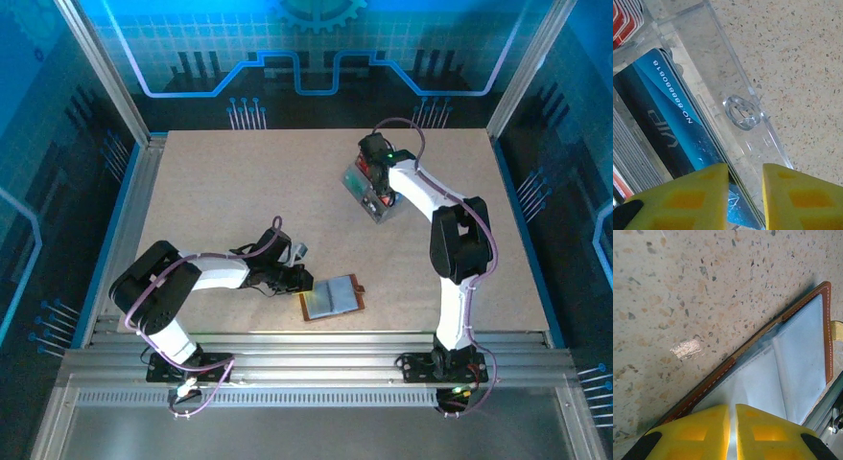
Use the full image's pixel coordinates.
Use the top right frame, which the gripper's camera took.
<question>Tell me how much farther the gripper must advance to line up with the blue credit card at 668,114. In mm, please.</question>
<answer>9 millimetres.</answer>
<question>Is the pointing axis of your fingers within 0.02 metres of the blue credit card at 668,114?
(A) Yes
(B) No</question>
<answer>B</answer>
